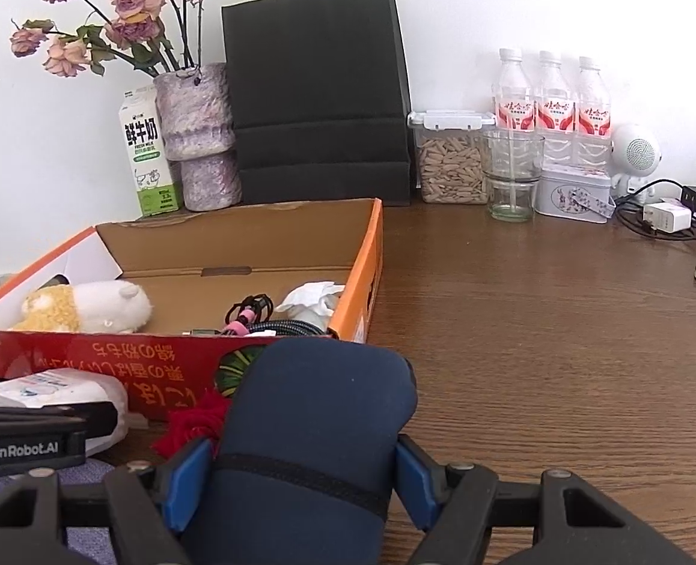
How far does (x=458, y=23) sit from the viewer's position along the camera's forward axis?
602 millimetres

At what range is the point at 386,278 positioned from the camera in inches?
16.92

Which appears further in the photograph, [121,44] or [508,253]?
[121,44]

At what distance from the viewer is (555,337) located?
1.051 ft

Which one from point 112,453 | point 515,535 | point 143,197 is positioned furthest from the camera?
point 143,197

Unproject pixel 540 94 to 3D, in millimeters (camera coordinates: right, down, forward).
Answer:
(292, -289, 589)

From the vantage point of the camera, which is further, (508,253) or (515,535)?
(508,253)

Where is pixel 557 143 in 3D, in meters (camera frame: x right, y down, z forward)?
(0.317, -0.215, 0.601)

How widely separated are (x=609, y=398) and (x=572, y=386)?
0.028 meters

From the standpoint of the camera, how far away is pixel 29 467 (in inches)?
4.93

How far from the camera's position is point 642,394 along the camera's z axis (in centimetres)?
25.2

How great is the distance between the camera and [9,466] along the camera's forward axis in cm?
11.7

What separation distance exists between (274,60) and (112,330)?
1.496 ft

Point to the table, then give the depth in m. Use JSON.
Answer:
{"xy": [571, 374], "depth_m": 0.280}

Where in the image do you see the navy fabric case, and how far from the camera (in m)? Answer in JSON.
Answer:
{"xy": [312, 446], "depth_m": 0.122}

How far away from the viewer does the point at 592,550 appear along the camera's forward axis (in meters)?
0.053

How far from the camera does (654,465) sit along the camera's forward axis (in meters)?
0.198

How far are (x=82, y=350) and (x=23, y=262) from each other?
1131 millimetres

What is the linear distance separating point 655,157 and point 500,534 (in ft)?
2.086
